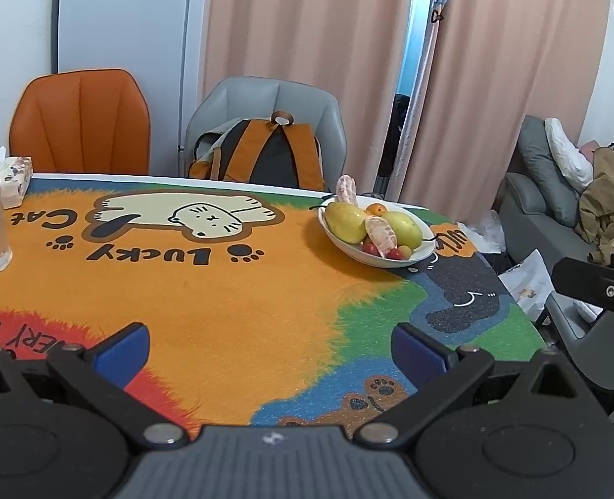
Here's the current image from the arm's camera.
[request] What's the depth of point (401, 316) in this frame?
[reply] Depth: 49.1 centimetres.
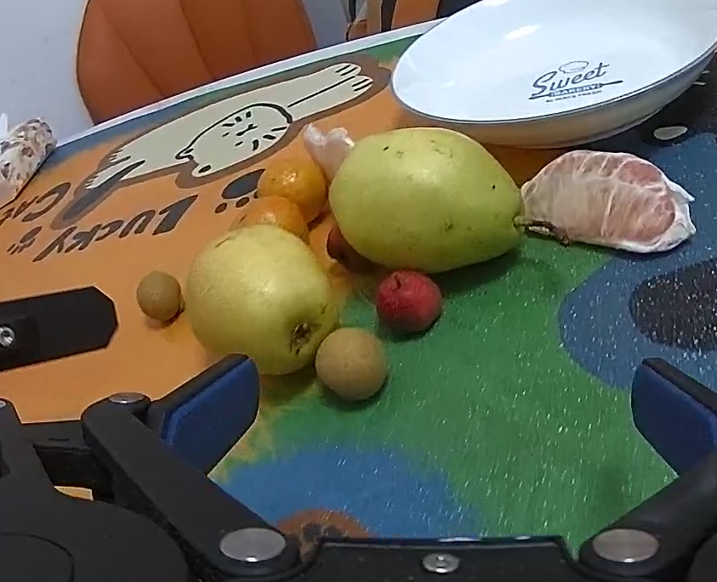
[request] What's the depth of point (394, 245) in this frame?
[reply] Depth: 25.6 centimetres.
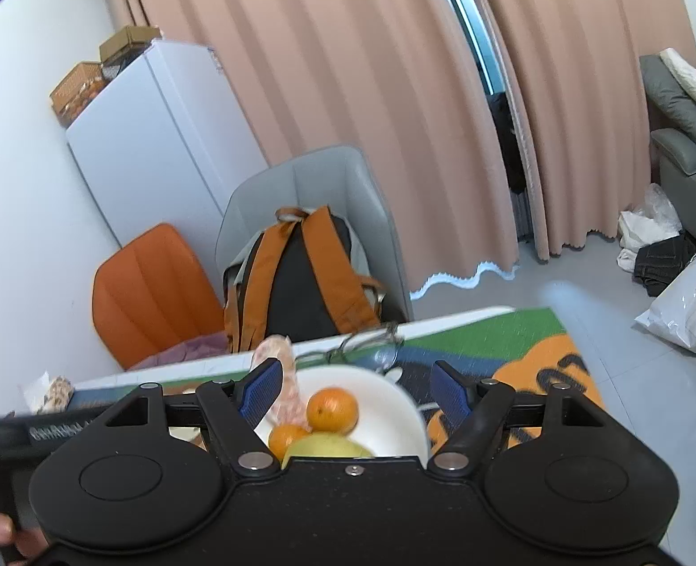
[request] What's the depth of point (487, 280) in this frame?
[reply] Depth: 150.9 centimetres.
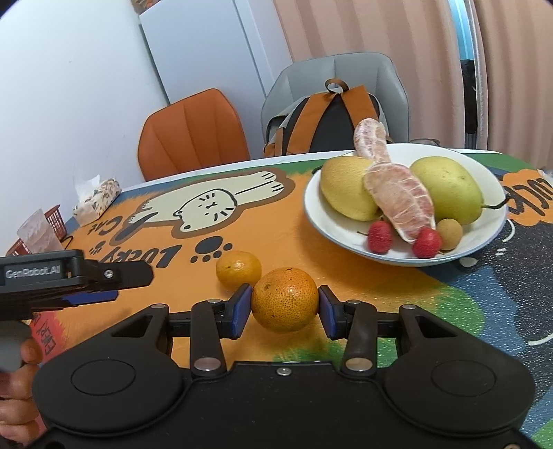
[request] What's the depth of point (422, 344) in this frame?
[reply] Depth: 6.1 centimetres.
